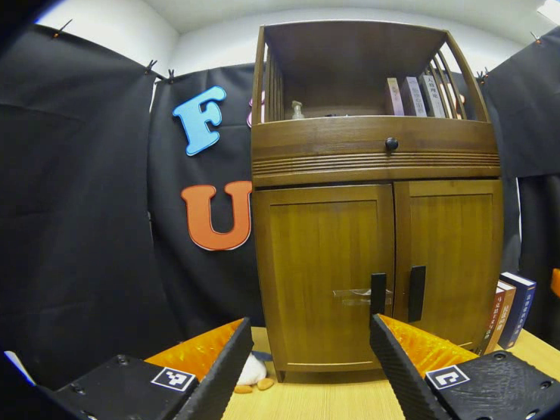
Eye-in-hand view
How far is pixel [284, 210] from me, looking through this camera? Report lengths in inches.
About 17.7 in
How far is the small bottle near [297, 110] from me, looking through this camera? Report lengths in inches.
About 29.8 in
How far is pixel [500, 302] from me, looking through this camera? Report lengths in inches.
About 14.6 in
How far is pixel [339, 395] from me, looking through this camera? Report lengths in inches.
About 16.4 in
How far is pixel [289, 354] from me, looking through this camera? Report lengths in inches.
About 18.6 in
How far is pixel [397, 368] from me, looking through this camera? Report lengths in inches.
About 3.3 in
